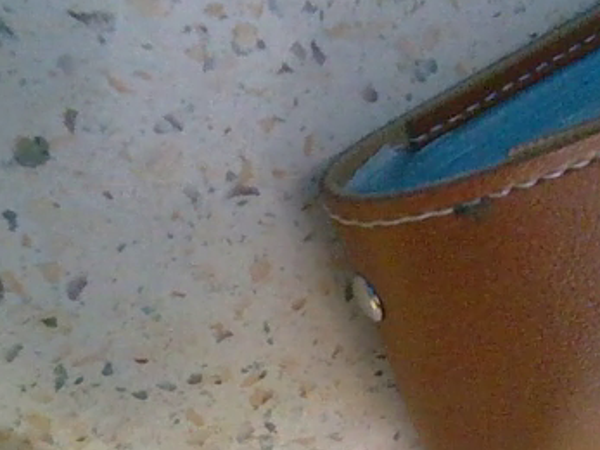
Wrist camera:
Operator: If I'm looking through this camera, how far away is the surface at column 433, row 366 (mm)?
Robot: about 86 millimeters
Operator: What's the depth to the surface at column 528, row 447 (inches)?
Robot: about 3 inches
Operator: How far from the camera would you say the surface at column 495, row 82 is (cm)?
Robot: about 9 centimeters
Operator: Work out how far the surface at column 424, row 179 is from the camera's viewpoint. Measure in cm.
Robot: about 8 centimeters
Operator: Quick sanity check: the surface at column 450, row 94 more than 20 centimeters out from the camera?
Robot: no
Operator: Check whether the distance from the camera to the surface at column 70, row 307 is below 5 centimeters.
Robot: no
